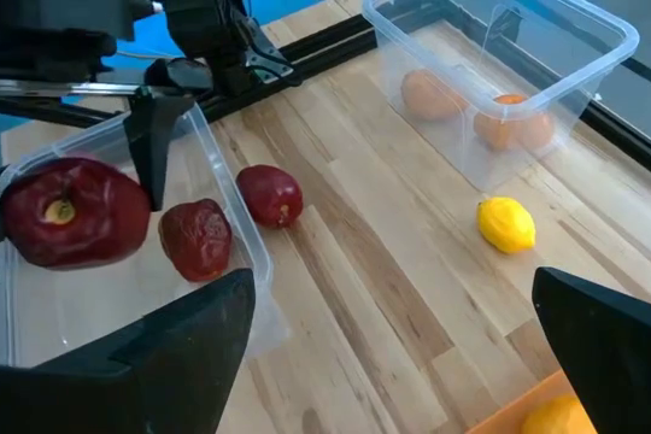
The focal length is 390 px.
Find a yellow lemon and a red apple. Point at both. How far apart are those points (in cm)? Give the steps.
Yellow lemon: pixel (506, 224), depth ~ 40.4 cm
Red apple: pixel (72, 205), depth ~ 21.7 cm
Gap in the image plane ~ 31.0 cm
Depth gap = 40.4 - 21.7 = 18.7 cm
Distance = sqrt(gap in the image plane**2 + depth gap**2) = sqrt(31.0**2 + 18.7**2) = 36.2 cm
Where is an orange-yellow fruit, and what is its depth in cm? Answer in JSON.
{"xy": [434, 103], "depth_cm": 45.3}
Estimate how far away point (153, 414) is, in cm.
6.3
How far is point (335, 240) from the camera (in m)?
0.46
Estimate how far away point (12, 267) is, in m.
0.30
